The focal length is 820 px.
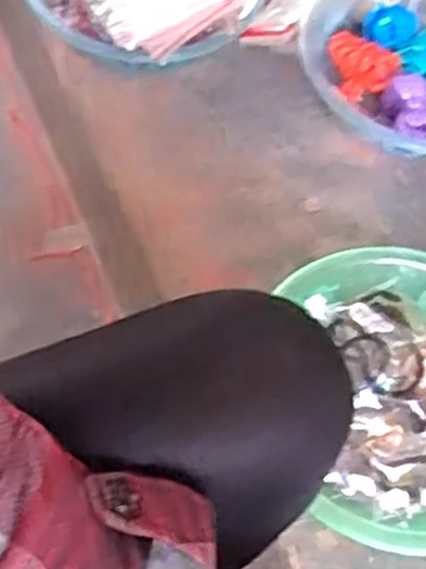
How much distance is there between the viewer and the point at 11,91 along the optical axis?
3.408ft

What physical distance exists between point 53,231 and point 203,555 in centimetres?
63.6

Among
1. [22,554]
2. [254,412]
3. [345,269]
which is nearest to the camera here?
[22,554]

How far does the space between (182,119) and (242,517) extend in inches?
18.74

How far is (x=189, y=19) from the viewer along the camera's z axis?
749mm

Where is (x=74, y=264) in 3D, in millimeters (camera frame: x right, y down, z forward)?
(-160, -23, 932)

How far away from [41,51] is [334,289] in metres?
0.403

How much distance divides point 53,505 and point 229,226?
43.9cm

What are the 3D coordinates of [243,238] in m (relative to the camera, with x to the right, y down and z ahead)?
(0.027, -0.041, 0.740)

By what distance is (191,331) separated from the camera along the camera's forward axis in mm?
433

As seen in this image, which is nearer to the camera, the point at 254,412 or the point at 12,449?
the point at 12,449

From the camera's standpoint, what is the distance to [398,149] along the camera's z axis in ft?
2.520

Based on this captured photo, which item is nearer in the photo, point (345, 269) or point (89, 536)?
point (89, 536)

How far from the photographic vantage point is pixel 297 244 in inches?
29.41

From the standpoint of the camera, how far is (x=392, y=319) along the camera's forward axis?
664 mm

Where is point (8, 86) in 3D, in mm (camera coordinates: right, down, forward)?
(-263, -253, 1038)

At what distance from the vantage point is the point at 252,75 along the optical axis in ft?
2.760

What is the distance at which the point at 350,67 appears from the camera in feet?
2.660

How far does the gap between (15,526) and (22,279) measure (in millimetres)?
630

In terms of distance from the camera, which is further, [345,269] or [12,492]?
[345,269]

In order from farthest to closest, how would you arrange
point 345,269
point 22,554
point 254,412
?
point 345,269, point 254,412, point 22,554

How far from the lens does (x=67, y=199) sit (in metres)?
0.943

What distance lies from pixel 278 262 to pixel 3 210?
1.225 feet
